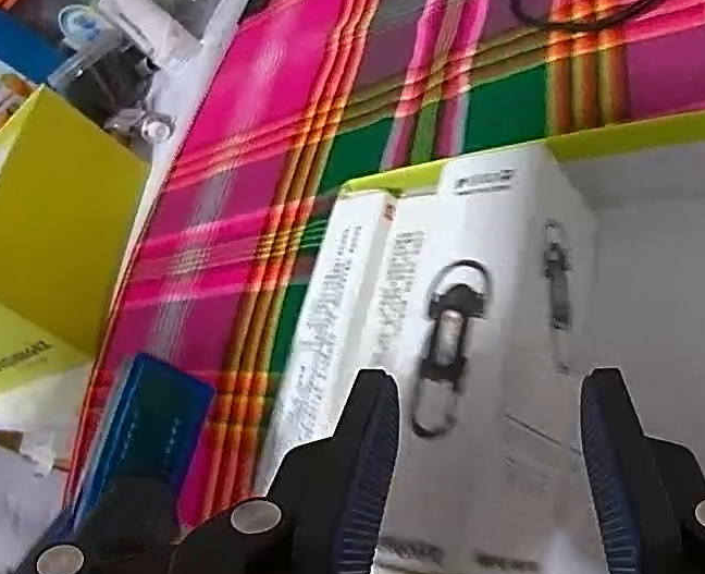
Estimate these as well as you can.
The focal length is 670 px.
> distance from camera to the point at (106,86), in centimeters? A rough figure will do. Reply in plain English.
In camera coordinates, the point at (106,86) has a depth of 52 cm.
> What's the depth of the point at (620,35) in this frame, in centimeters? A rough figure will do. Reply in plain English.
The point at (620,35) has a depth from the camera of 22 cm.
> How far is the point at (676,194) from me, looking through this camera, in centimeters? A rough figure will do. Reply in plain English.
The distance from the camera to the point at (676,194) is 17 cm.
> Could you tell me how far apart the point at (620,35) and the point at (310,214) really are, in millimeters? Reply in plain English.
Straight-line distance, the point at (620,35) to the point at (310,214): 148 mm.
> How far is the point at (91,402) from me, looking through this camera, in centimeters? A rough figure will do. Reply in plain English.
From where the picture was taken, the point at (91,402) is about 35 cm away.
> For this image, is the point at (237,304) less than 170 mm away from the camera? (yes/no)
No.
